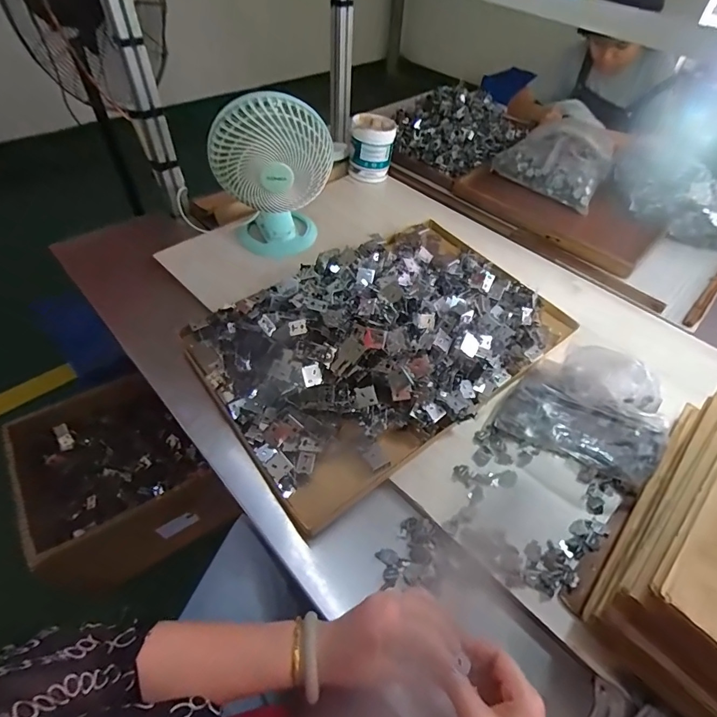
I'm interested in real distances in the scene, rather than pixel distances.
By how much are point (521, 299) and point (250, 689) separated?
0.72 metres

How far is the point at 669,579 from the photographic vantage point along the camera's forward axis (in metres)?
0.35

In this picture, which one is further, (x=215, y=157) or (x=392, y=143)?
(x=392, y=143)

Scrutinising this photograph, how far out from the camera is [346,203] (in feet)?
3.87

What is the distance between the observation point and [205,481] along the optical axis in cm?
108.5

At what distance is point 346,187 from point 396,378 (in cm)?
77.9

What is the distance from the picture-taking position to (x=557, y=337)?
0.76 meters

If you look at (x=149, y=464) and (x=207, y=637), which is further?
(x=149, y=464)

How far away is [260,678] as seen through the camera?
0.36 m

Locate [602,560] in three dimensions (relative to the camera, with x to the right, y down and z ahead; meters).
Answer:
(0.325, 0.269, 0.534)

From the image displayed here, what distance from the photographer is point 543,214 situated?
1136mm

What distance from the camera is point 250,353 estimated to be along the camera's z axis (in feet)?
2.22

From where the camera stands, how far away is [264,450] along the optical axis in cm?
59.9

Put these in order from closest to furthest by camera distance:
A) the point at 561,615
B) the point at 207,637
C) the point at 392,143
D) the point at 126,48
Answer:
the point at 207,637 < the point at 561,615 < the point at 126,48 < the point at 392,143

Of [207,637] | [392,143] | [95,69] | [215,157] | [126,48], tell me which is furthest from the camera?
[95,69]

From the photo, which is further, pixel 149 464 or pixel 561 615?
pixel 149 464

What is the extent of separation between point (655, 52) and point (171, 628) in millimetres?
1934

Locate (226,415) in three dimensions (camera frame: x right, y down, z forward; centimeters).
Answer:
(-20.4, 8.9, 64.1)

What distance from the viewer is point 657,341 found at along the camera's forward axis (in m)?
0.78

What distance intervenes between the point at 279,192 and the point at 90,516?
95.3 cm

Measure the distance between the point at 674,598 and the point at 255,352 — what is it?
59.2 cm

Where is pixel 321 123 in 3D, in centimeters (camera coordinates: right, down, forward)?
(-6.6, -41.8, 74.1)

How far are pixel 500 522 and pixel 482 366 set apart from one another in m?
0.23
